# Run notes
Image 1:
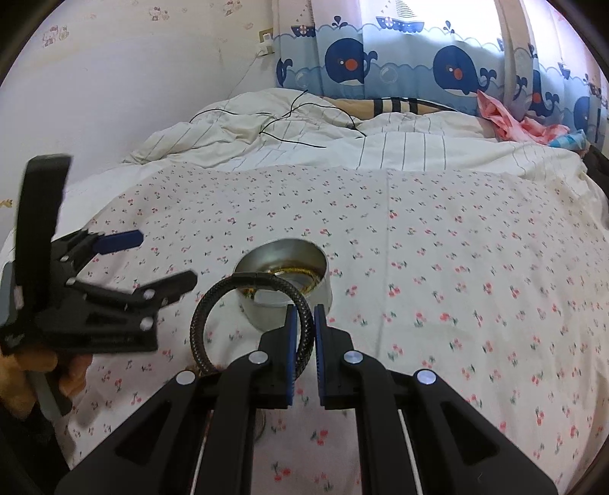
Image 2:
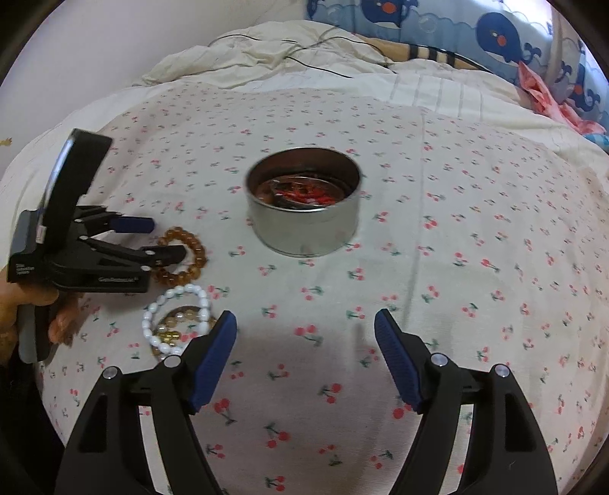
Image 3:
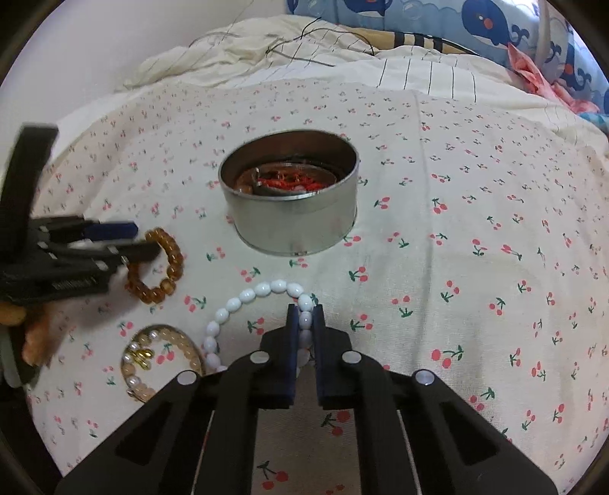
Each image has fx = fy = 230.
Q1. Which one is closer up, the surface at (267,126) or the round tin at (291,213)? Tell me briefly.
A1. The round tin at (291,213), it seems.

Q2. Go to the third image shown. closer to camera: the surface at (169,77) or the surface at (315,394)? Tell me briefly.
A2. The surface at (315,394), I think.

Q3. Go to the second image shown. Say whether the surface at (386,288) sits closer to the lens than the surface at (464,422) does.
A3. no

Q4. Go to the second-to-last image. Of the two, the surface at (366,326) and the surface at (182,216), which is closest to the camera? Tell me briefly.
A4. the surface at (366,326)

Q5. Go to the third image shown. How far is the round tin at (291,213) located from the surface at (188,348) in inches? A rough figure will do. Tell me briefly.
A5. Estimated: 4 in.

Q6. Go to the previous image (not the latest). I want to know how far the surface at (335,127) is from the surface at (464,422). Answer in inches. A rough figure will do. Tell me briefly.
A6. Just about 15 in.

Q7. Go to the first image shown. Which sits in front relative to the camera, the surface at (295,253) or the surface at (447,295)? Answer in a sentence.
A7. The surface at (447,295) is in front.

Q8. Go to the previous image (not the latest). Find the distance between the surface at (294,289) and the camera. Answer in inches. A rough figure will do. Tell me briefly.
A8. Approximately 7 in.

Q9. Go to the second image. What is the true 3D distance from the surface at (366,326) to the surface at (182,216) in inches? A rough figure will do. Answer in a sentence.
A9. It comes to 8 in.

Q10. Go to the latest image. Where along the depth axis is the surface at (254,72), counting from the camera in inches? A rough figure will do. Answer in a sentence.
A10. Its depth is about 20 in.

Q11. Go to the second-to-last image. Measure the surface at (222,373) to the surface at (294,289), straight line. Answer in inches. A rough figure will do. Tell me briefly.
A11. Estimated: 3 in.

